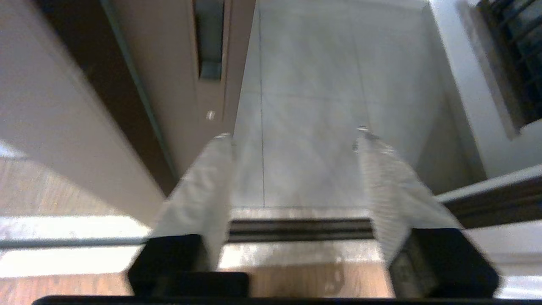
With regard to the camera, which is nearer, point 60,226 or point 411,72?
point 60,226

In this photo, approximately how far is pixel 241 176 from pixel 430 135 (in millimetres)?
1071

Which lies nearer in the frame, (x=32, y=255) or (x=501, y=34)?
(x=32, y=255)

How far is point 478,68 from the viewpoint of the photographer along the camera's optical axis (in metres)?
1.47

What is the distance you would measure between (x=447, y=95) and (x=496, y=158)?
0.46 metres

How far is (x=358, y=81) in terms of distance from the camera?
1.55 meters

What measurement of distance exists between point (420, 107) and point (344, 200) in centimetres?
75.4

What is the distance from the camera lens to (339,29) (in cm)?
164.6

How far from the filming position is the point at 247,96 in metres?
1.36

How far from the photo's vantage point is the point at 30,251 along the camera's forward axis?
3.237ft

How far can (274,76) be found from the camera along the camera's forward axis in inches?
56.76

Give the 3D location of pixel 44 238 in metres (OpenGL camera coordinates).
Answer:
(-0.840, -0.313, -1.016)

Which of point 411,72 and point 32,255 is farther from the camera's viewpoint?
point 411,72

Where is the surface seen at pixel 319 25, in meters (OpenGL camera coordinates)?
(0.290, 0.761, -1.621)

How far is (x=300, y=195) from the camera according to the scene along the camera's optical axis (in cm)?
126.9

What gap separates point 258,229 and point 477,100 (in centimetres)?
136.5

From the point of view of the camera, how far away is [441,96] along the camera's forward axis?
5.314 ft

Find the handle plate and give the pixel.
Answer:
(208, 40)
